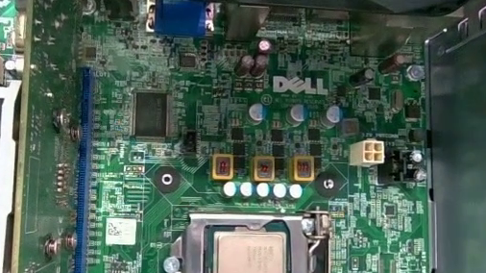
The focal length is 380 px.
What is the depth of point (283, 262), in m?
0.168
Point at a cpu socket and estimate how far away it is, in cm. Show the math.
Pixel: (252, 267)
Edge pixels: (182, 267), (328, 267)
Span in the image = 328 - 182 = 146 px
Actual span ≈ 6.8 cm
Depth = focal length · actual span / span in the image = 380 · 6.8 / 146 = 17.7 cm
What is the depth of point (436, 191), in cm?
18.9
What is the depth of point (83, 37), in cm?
17.4
